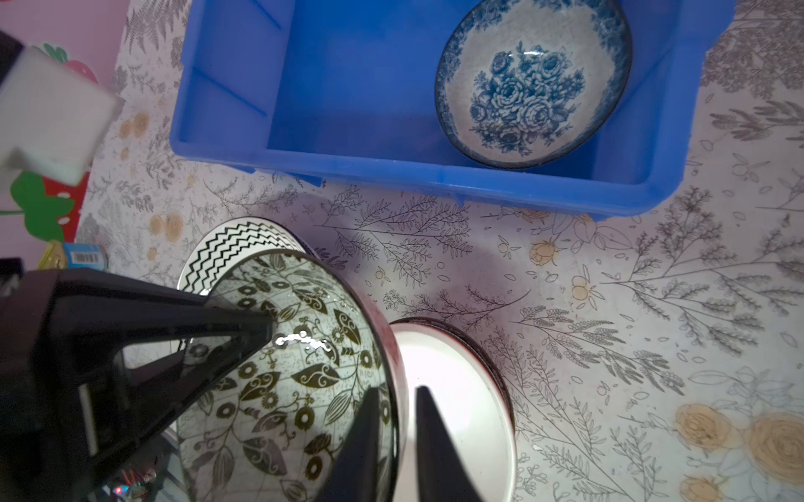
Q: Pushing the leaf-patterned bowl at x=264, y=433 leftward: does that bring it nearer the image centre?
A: no
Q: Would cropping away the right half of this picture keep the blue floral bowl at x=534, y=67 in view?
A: no
